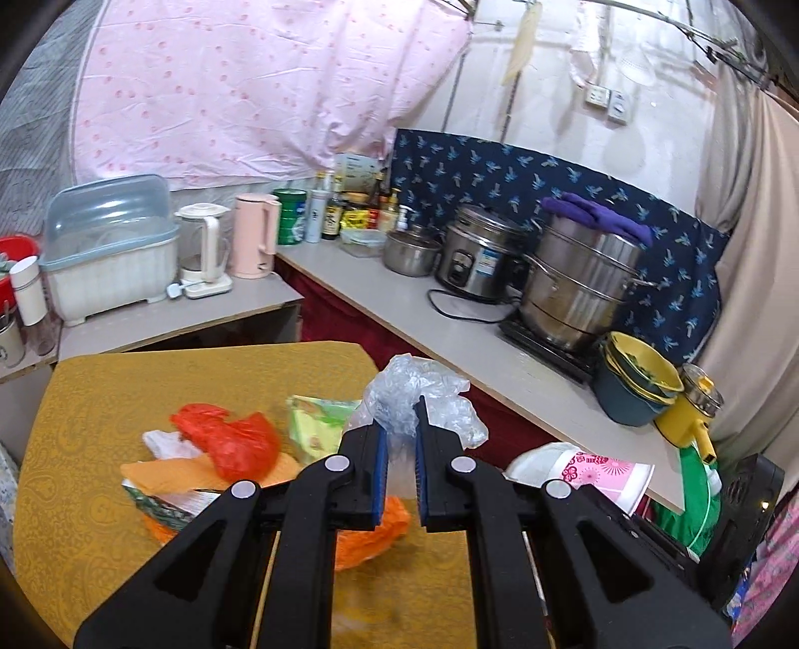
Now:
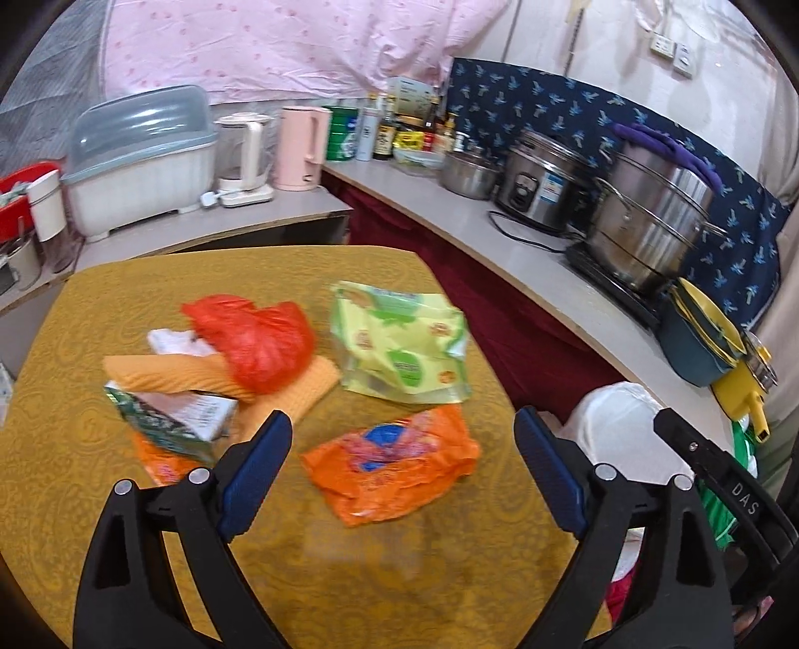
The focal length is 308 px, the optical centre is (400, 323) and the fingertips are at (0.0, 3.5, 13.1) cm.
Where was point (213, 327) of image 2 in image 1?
[200, 437]
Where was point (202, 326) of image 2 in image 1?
[191, 435]
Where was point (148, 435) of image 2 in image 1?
[161, 520]
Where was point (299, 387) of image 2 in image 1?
[270, 479]
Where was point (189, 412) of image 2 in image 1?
[193, 504]
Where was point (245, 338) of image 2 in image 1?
[227, 448]
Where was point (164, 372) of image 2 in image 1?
[174, 478]
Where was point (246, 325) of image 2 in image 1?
[226, 437]
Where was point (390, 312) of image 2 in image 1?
[334, 417]
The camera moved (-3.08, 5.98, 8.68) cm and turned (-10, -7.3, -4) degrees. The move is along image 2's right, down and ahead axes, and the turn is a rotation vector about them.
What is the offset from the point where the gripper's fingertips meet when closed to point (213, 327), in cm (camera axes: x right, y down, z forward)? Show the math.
In image 1: (200, 437)
Lens distortion: too large to triangulate
Depth ≈ 24.2 cm
Right of the camera ≈ -17.0 cm
Down from the camera ≈ 0.3 cm
From the fingertips = (right, down, depth) - fingertips = (-17.0, 0.3, 24.2) - (0.0, 3.5, 13.1) = (-17.0, -3.2, 11.1) cm
If I closed now, would that point be between the fingertips? no
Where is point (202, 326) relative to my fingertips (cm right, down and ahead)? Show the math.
In image 1: (191, 435)
Lens distortion: too large to triangulate
Depth ≈ 25.0 cm
Right of the camera ≈ -18.9 cm
Down from the camera ≈ 0.2 cm
From the fingertips = (right, down, depth) - fingertips = (-18.9, 0.2, 25.0) - (0.0, 3.5, 13.1) = (-18.9, -3.3, 11.9) cm
If I closed now, would that point be between the fingertips? no
